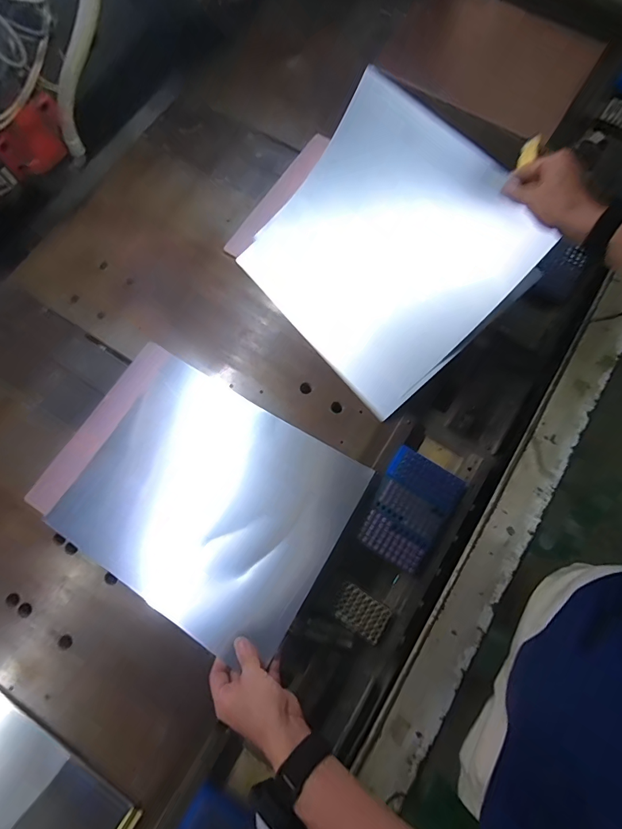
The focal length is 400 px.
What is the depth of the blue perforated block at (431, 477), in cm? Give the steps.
Edges: (392, 459), (458, 503)
True size ≈ 12.5 cm
Size in pixels = √((458 − 392)² + (503 − 459)²) = 79 px
Depth = focal length × true size / size in pixels = 400 × 12.5 / 79 = 63.3 cm
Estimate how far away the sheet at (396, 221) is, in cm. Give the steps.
Edges: (356, 90), (535, 281)
True size ≈ 43.1 cm
Size in pixels = √((535 − 356)² + (281 − 90)²) = 262 px
Depth = focal length × true size / size in pixels = 400 × 43.1 / 262 = 65.8 cm
